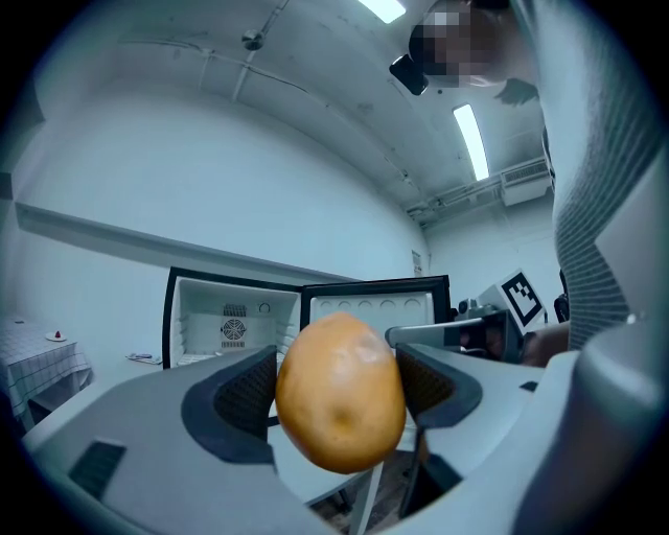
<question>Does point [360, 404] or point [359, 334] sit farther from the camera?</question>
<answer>Point [359, 334]</answer>
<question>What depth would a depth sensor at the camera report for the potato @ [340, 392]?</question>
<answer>6.8 centimetres</answer>
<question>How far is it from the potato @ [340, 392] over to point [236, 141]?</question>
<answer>175.6 centimetres</answer>
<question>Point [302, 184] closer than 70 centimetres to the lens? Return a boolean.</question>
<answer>False</answer>
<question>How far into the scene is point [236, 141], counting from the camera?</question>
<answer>102.7 centimetres</answer>
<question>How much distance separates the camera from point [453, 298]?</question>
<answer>270.7 centimetres</answer>
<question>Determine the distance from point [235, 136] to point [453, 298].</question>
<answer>406.0 centimetres</answer>
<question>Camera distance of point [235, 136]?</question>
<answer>102.2 centimetres</answer>
